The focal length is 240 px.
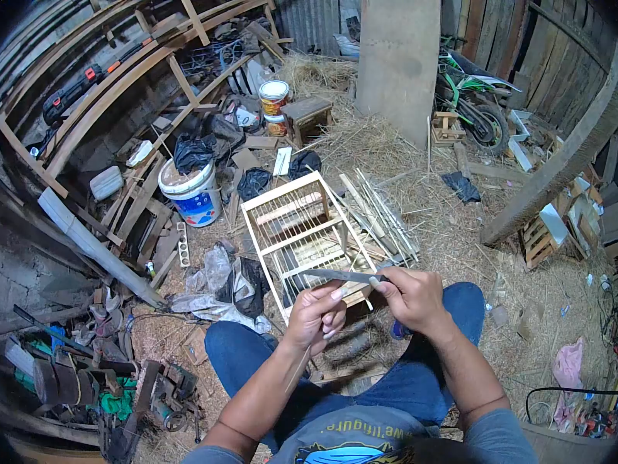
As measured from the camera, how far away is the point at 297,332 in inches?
12.62

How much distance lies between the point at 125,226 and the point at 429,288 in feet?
4.157

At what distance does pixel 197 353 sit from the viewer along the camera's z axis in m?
0.892

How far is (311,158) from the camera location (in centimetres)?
130.8

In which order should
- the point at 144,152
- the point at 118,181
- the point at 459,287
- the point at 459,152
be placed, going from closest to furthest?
the point at 459,287 < the point at 118,181 < the point at 144,152 < the point at 459,152

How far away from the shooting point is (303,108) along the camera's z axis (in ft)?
4.121

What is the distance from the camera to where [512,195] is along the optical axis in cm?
107.6

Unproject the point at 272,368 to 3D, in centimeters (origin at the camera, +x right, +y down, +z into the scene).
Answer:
(-5.8, 21.4, 33.0)

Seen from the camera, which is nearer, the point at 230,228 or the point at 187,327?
the point at 187,327

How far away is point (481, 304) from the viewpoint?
0.439 metres

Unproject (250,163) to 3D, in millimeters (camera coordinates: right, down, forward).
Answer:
(-359, -425, 1403)

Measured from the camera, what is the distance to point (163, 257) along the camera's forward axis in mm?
1188

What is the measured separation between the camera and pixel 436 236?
1.058 metres

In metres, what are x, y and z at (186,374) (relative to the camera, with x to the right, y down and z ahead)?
(-0.517, 0.592, 0.773)

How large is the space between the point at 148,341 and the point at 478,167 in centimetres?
210.8

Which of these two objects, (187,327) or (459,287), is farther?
(187,327)

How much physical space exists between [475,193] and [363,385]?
112.6 centimetres

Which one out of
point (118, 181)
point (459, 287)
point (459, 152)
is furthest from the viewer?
point (459, 152)

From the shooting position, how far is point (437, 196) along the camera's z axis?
116.2 centimetres

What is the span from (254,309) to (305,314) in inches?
28.69

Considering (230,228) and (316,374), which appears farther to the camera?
(230,228)

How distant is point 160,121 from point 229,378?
4.373ft

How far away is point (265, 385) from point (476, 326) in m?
0.466
